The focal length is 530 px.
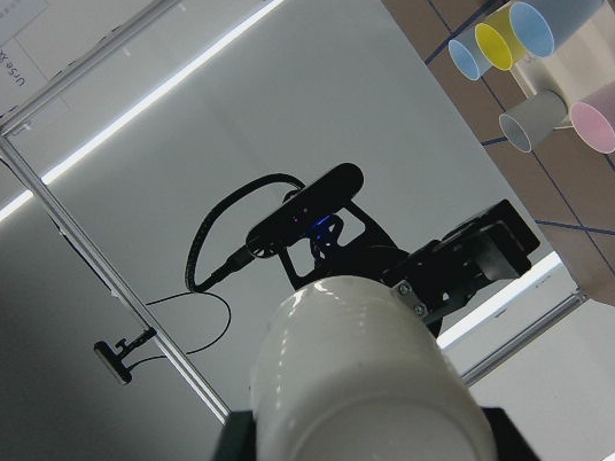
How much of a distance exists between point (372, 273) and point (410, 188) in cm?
226.5

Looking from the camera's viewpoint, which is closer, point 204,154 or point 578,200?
point 578,200

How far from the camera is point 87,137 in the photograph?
2395 millimetres

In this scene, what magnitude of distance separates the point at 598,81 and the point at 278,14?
1.926 meters

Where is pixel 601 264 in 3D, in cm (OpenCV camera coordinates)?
(63.4, 7.3, 112.6)

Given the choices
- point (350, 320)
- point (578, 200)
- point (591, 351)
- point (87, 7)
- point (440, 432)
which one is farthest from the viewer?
point (591, 351)

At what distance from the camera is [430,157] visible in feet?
8.250

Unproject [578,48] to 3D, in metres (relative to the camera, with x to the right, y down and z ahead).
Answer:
(0.369, -0.248, 0.718)

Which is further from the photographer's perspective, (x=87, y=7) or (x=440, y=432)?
(x=87, y=7)

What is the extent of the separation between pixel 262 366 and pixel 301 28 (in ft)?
8.040

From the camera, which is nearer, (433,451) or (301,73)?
(433,451)

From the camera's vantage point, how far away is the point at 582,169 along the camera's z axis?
0.930 meters

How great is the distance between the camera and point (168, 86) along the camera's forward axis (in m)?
2.401

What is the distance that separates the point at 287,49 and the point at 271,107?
26.6 cm

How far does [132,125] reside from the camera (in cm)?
240.4

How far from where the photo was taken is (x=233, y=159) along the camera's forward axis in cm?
244.9

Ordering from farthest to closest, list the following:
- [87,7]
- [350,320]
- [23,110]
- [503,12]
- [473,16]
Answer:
[87,7], [23,110], [473,16], [503,12], [350,320]

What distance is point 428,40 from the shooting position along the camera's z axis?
1.159 metres

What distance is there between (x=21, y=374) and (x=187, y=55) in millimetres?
1592

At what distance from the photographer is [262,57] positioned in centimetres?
242.5

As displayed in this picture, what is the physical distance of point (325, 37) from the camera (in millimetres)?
2438

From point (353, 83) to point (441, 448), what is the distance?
2455 mm

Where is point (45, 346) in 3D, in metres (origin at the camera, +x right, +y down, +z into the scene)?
(-1.156, 0.515, 2.383)
